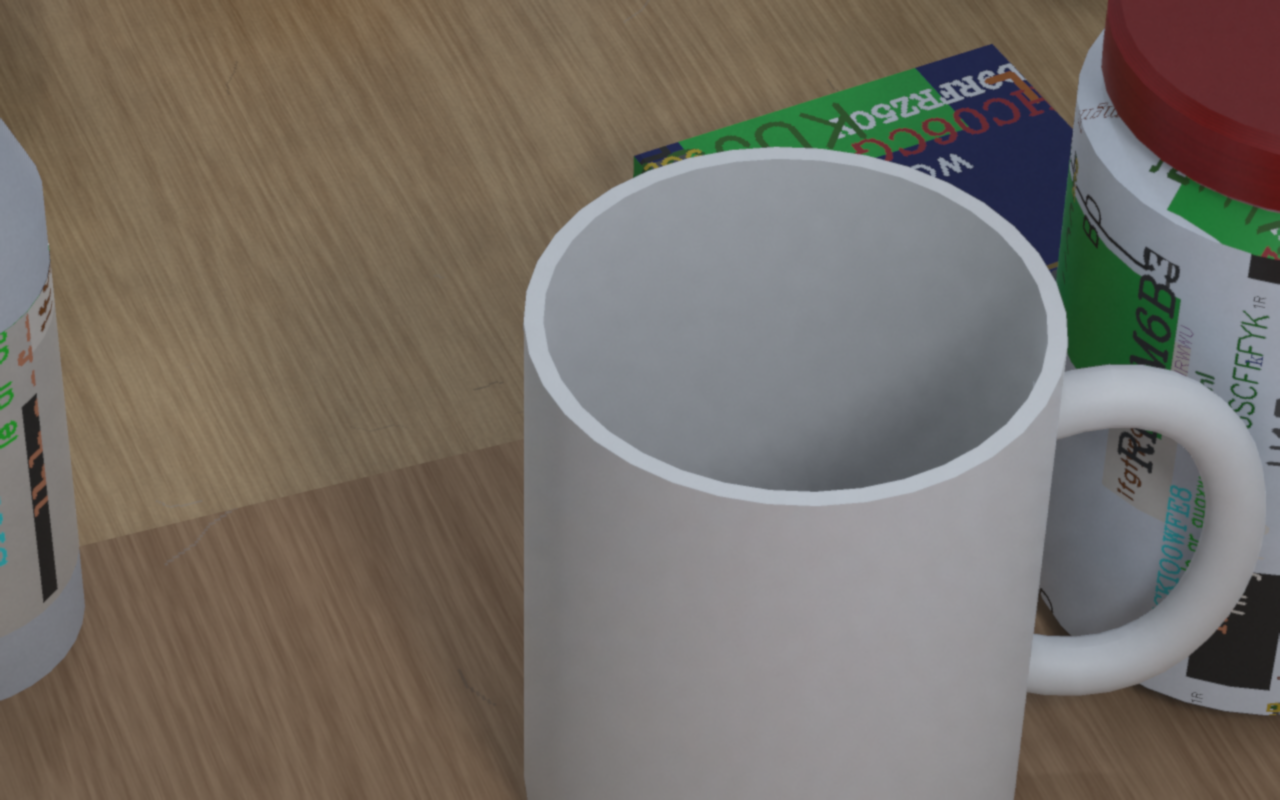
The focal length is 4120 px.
**Question:** Relative to the camera, is the point at (x=749, y=183) farther off than the point at (x=1032, y=7)?
**Answer:** No

**Question:** How far is the point at (x=1106, y=545) from where the picture was taken?
**Answer:** 70.2 cm

**Question:** Distance of the mug at (x=819, y=388) from the lens?
**Answer:** 69.8 cm

**Question:** What depth does the camera see the point at (x=1172, y=501) at?
**Answer:** 68.4 cm

**Question:** Estimate the real-world distance between the point at (x=1172, y=501) and the mug at (x=819, y=388).
**Answer:** 6.3 cm

**Question:** From where this photo was taken, how far away is the point at (x=663, y=301)?
**Answer:** 67.9 cm

